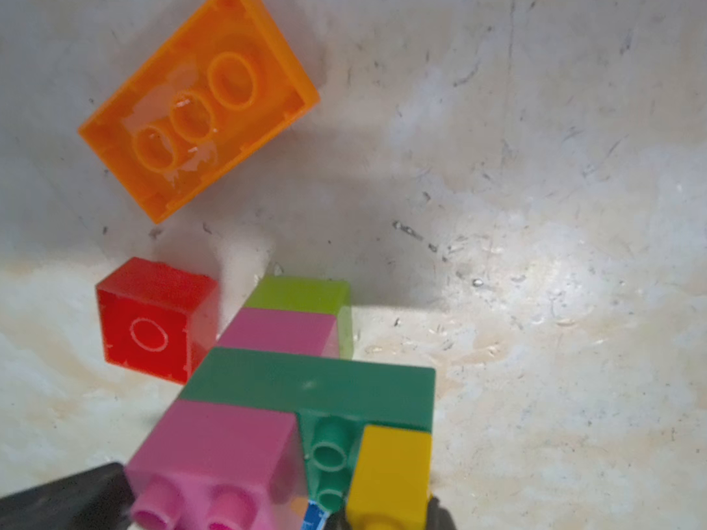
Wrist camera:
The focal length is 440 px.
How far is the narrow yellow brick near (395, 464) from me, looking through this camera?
8.4 centimetres

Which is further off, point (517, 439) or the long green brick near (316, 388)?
point (517, 439)

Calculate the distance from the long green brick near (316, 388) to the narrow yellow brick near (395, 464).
2.8 centimetres

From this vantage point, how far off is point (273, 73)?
11.6 centimetres

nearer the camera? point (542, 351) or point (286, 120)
point (286, 120)

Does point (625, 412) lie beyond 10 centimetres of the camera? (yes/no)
yes

